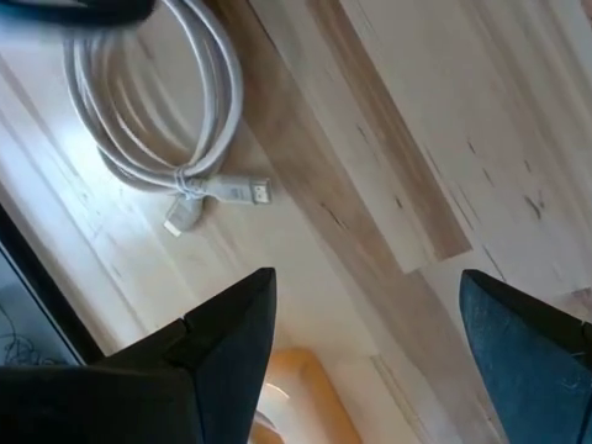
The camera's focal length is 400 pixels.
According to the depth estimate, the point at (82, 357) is 44.5 cm from the camera.
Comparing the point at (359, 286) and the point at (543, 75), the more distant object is the point at (359, 286).
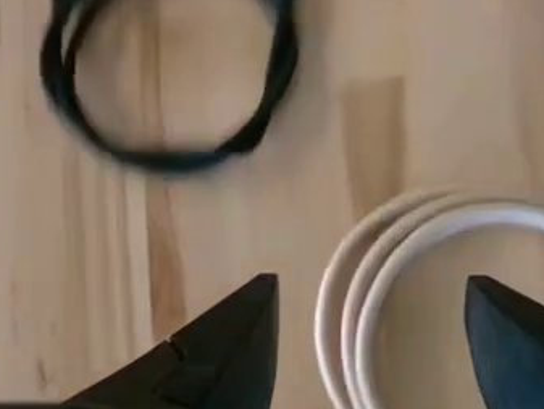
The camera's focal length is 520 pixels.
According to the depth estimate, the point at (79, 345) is 24.3 cm from the camera.
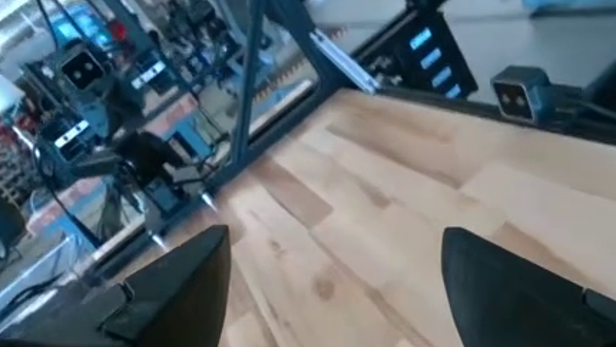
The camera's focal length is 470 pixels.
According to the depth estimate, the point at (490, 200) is 41.2 cm from the camera.
